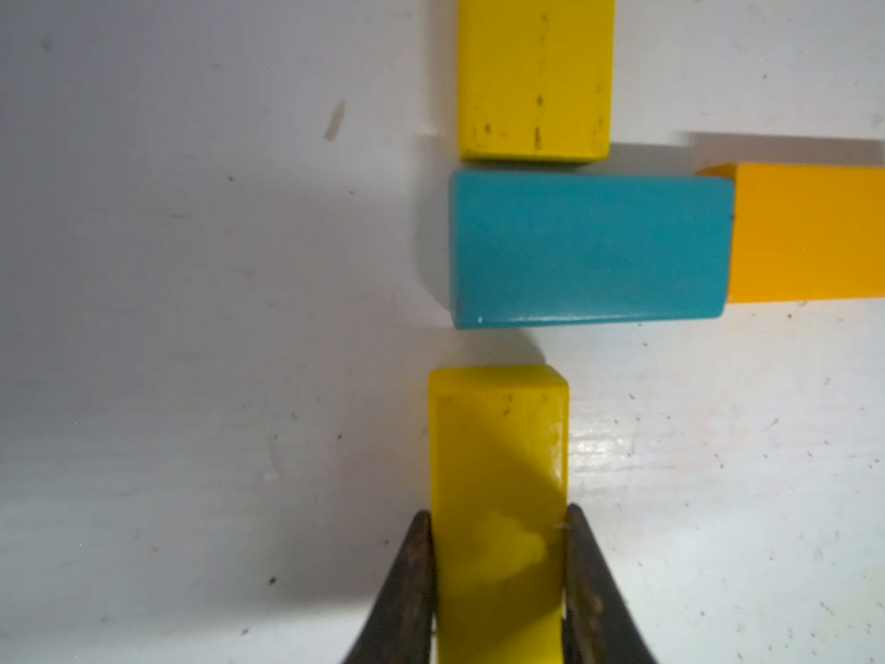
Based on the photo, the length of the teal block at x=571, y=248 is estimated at 5.9 cm.
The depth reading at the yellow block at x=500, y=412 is 8.1 cm.
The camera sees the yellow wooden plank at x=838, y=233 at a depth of 9.0 cm.
